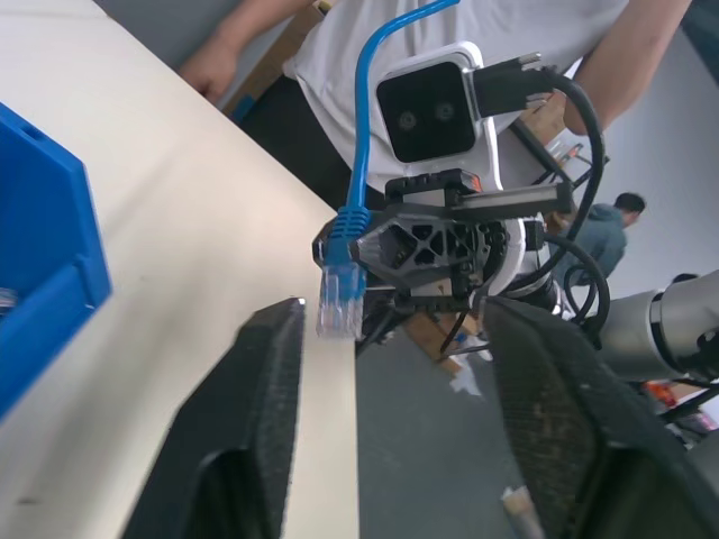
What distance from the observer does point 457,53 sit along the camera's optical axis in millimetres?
181

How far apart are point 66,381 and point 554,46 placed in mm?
696

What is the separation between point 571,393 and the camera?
6.6cm

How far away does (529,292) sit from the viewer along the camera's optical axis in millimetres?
224

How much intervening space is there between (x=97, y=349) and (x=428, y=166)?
18.6 centimetres

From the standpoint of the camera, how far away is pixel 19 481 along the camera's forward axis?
160mm

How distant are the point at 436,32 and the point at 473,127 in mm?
542

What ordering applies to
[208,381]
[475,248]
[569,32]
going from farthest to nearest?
[569,32]
[475,248]
[208,381]

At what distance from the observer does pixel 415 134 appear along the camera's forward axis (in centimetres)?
20.5

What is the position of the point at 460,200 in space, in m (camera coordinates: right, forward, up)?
(0.042, 0.184, 0.029)

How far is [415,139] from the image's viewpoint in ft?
0.68

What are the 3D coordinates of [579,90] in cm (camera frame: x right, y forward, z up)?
(9.3, 18.5, 7.7)

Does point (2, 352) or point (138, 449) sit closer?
point (2, 352)

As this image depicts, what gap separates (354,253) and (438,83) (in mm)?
101

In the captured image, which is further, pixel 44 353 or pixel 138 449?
pixel 138 449

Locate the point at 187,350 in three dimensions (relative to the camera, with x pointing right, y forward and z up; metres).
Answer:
(-0.102, 0.261, -0.047)

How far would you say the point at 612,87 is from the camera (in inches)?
24.33

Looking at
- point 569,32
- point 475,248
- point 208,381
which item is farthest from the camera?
point 569,32

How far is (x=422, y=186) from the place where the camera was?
0.651 feet

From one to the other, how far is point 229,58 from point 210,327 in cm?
68.2

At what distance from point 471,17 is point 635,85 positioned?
9.81 inches

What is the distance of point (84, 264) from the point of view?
0.18 meters

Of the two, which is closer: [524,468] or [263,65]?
[524,468]
